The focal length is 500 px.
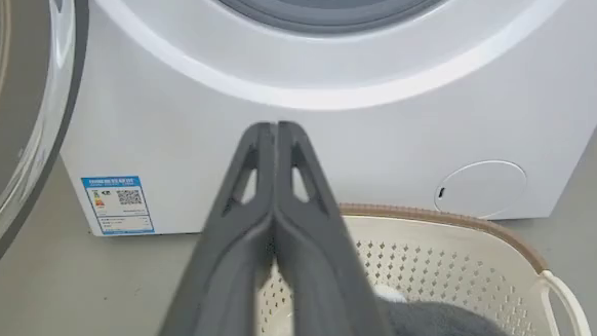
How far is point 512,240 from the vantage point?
0.51 metres

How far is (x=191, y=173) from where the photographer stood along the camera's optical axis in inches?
22.95

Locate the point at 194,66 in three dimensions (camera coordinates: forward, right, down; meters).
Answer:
(0.492, -0.106, -0.101)

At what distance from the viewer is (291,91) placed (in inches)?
20.58

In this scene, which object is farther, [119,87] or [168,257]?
[168,257]

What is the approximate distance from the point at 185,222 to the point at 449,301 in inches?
12.82

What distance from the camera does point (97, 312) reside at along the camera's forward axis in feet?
2.04

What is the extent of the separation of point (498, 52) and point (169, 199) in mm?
404

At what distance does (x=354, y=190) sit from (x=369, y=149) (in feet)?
0.22

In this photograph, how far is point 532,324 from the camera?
477mm

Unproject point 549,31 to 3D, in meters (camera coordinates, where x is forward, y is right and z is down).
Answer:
(0.471, 0.239, -0.130)

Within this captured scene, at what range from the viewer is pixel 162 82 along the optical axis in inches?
19.29

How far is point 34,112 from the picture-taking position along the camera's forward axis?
286 millimetres

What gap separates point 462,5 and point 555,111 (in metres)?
0.17

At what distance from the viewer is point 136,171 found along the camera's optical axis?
0.58 m

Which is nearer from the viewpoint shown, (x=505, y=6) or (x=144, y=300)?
(x=505, y=6)

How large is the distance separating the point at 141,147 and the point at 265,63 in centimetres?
17.0

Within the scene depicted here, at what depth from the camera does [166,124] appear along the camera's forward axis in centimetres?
52.8

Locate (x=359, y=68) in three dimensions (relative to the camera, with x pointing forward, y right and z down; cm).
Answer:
(51.0, 6.1, -10.2)

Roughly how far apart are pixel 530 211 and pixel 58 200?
0.67m

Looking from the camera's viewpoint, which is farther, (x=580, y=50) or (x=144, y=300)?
(x=144, y=300)
